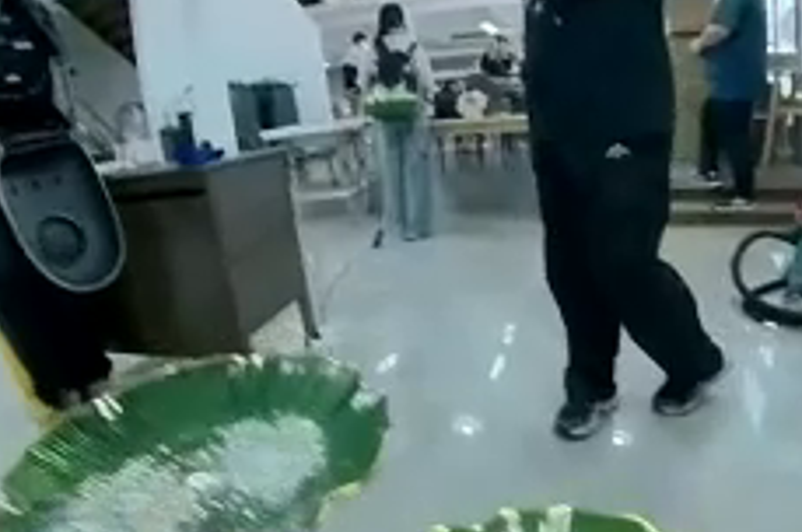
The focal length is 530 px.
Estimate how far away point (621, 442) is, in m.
1.313
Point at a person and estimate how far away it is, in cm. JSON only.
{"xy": [600, 85], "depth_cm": 103.5}
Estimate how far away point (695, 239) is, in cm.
294.3
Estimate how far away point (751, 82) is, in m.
2.819
